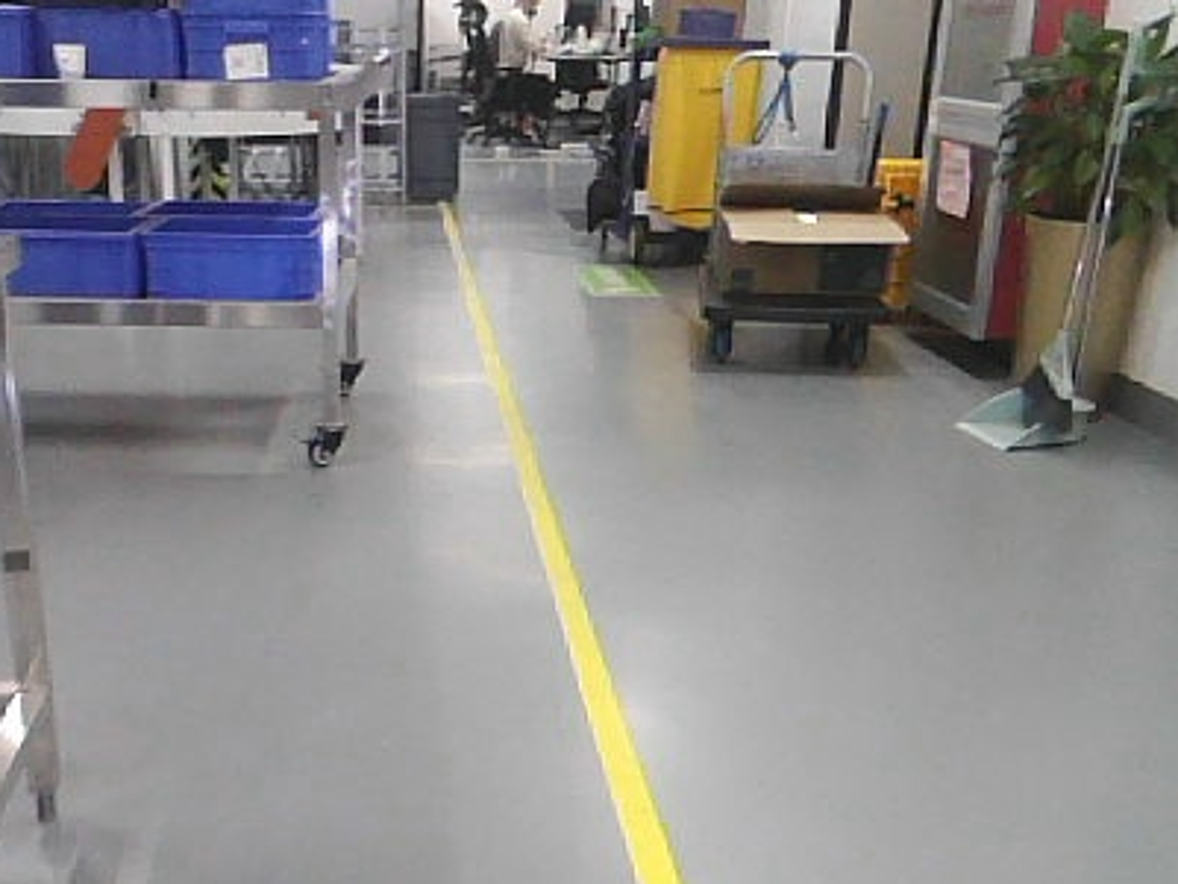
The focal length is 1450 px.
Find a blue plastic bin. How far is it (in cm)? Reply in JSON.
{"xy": [201, 256], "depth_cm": 348.5}
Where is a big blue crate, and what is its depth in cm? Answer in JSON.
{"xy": [212, 57], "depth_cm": 337.5}
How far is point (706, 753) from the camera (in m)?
2.20
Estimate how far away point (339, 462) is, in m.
3.57
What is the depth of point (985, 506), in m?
3.31
